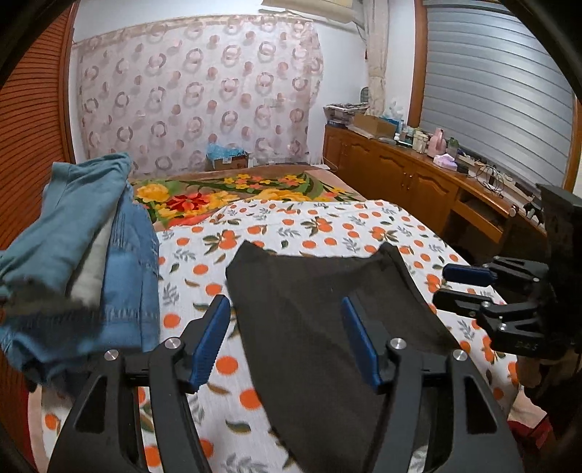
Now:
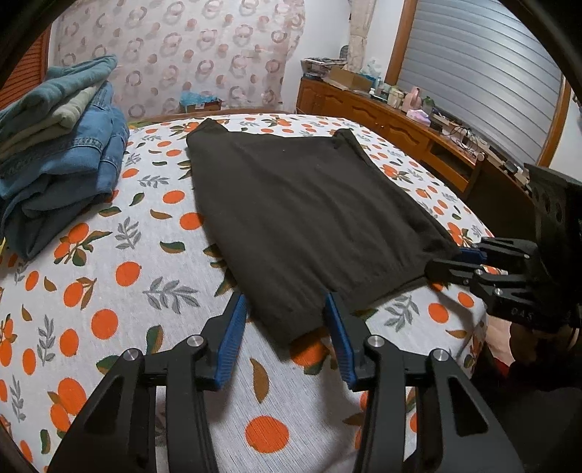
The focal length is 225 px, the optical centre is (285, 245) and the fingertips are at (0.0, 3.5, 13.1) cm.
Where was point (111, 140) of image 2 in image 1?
[143, 284]
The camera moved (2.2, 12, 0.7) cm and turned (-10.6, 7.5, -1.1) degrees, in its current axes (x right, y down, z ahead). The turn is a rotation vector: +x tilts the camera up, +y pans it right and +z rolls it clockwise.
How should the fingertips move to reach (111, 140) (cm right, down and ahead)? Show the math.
In image 1: (143, 284)
Lens distortion: too large to triangulate
Estimated depth ~ 17.5 cm
Right of the camera ~ -19.5 cm
Down from the camera ~ -11.8 cm
Offset = (right, down, depth) - fingertips = (-19.5, -11.8, 17.5) - (0.0, 3.5, 13.1) = (-19.5, -15.3, 4.4) cm
Between the fingers? no
